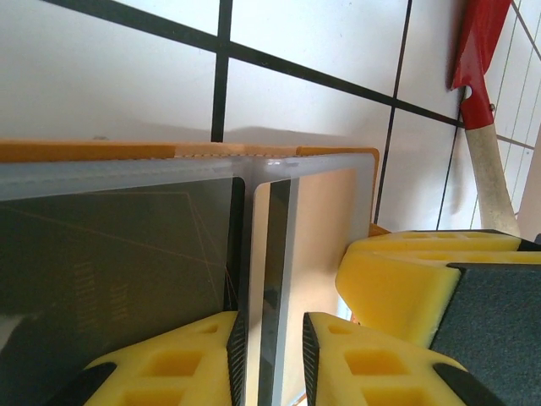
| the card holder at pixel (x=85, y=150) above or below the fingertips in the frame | Above |
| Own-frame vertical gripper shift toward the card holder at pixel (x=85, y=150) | Up |
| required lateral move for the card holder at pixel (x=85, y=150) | Left |
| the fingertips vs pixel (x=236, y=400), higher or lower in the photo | Higher |
